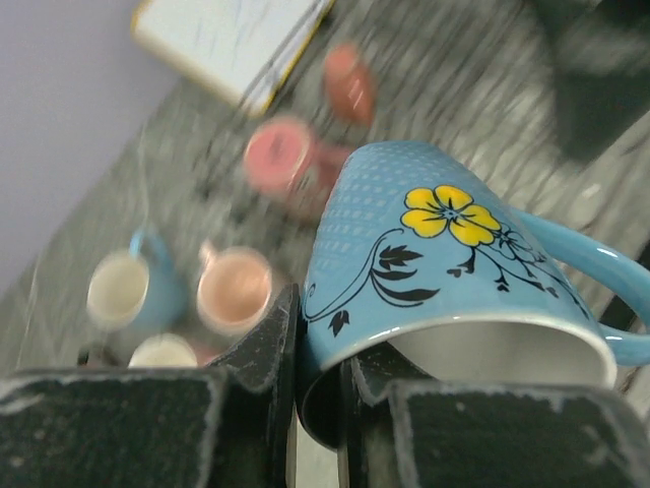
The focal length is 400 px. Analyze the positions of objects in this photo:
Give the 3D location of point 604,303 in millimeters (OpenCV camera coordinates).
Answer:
(295, 60, 414)

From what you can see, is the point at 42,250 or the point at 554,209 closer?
the point at 554,209

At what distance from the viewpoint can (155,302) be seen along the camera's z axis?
47.2 centimetres

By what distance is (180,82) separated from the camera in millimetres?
642

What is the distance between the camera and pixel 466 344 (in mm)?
135

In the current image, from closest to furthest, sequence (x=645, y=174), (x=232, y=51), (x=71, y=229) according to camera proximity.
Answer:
(x=645, y=174) < (x=232, y=51) < (x=71, y=229)

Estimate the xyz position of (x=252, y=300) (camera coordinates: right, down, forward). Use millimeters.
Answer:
(-86, 65, 479)

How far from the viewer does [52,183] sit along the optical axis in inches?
23.87

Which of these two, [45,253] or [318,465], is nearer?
[318,465]

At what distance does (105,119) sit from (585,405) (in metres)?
0.717

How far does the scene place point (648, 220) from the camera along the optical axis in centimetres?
42.3

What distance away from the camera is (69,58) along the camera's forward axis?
52.9cm

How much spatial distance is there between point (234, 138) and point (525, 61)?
40.7cm

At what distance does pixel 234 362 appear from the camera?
0.077 meters

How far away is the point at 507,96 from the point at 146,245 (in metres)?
0.529

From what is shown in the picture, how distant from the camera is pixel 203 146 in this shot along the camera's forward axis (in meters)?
0.596

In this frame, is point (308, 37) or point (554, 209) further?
point (308, 37)

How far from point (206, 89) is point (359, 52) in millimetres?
244

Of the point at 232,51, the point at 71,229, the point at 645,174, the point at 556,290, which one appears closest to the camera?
the point at 556,290

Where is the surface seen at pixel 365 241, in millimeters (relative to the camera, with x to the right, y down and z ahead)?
(11, -1, 111)

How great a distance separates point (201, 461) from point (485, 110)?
0.550 m

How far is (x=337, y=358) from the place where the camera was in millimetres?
89

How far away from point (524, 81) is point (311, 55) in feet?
0.975
